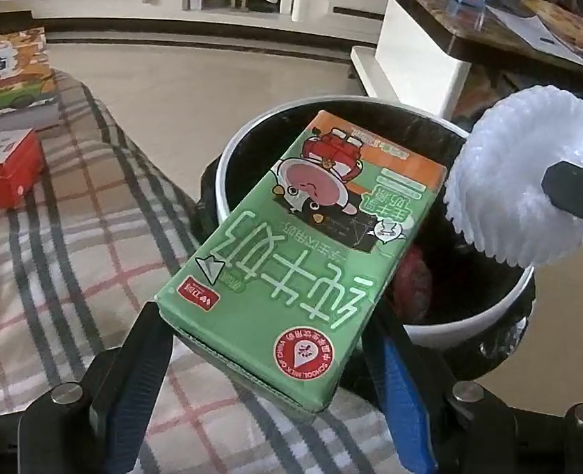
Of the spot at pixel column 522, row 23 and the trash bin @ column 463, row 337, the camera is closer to the trash bin @ column 463, row 337.
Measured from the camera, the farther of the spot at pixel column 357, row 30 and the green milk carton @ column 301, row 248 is the spot at pixel column 357, row 30.
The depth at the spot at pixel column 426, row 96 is 100.8 cm.
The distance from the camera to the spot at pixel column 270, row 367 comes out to 9.3 cm.
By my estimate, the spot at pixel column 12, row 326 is 17.6 cm from the camera.
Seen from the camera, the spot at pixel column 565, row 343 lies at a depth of 83.4 cm.
